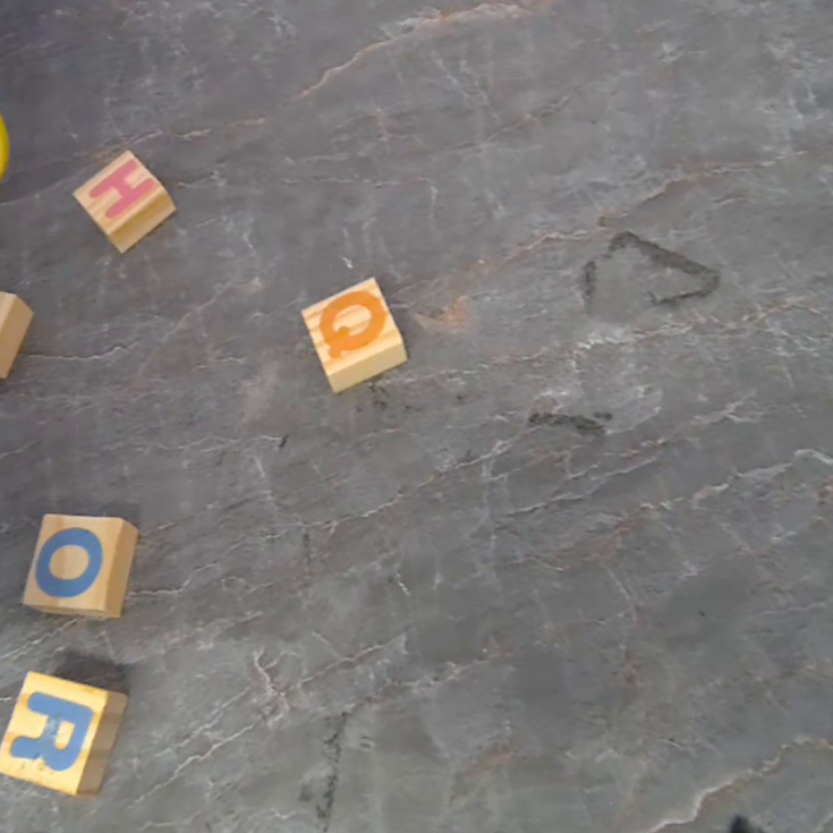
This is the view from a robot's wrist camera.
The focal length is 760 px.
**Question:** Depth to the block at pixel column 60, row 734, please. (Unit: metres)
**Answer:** Approximately 0.238 m.

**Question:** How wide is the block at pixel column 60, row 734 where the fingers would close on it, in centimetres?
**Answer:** My estimate is 3.3 cm.

